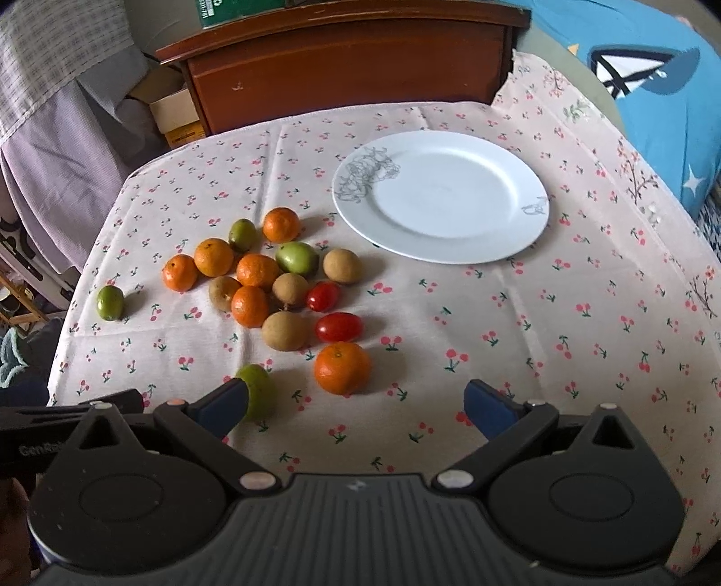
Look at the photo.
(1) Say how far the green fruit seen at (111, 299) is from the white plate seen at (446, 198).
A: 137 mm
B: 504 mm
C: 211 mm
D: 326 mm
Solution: D
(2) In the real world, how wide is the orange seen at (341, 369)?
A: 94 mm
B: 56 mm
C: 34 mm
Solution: C
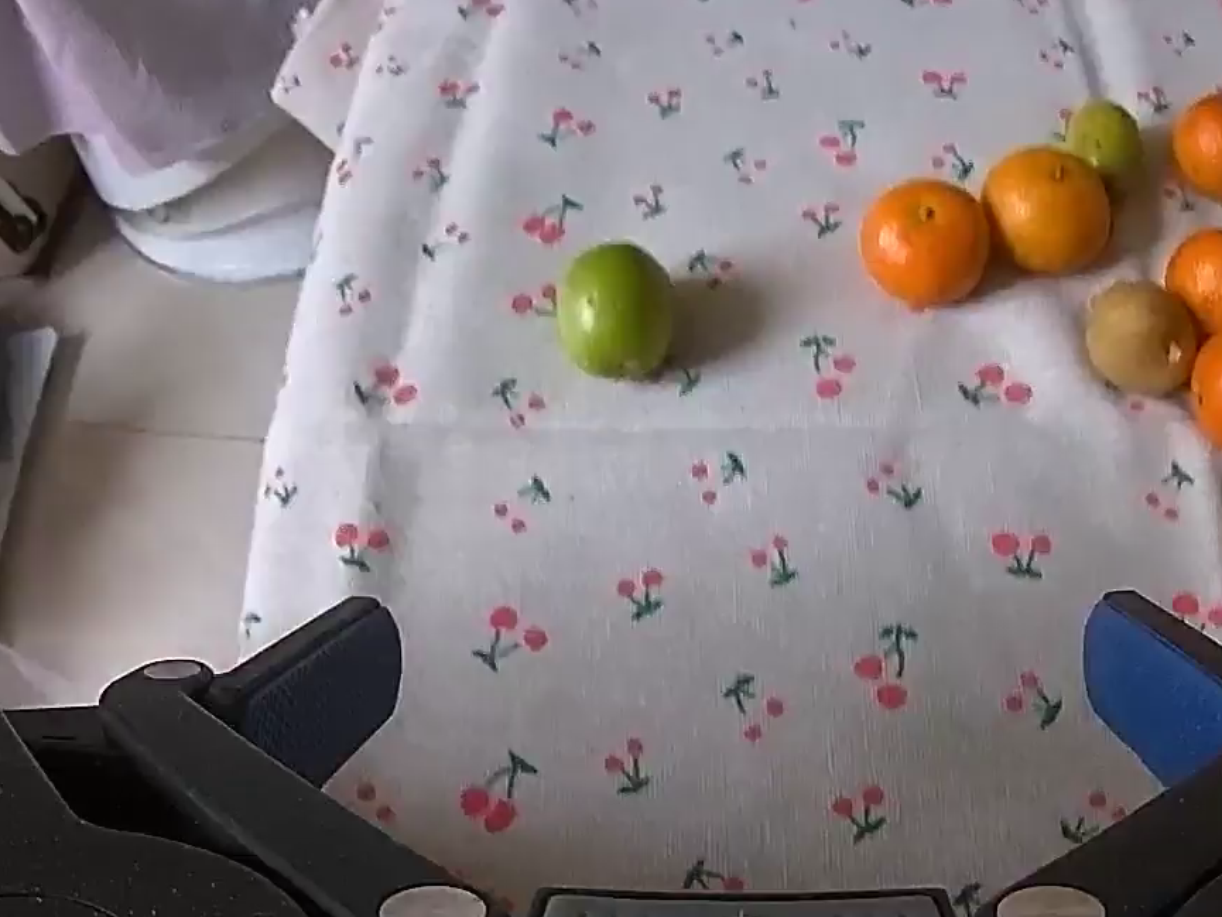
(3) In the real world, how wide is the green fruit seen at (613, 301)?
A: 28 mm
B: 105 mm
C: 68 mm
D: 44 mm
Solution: A
